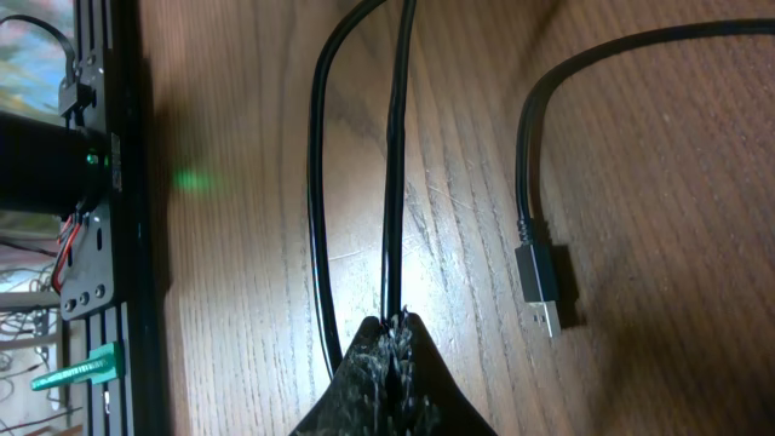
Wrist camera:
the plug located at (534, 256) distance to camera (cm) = 14.1
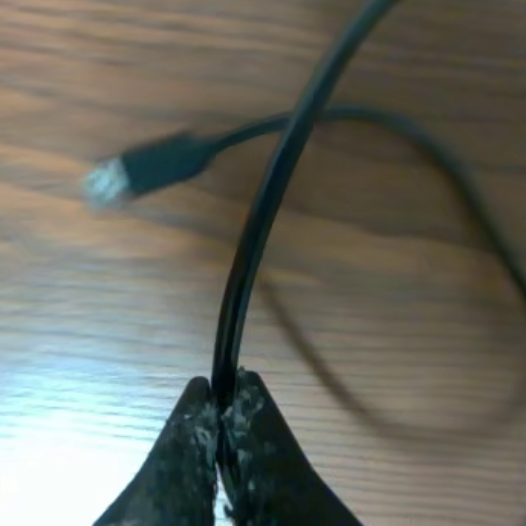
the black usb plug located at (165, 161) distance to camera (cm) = 17.0
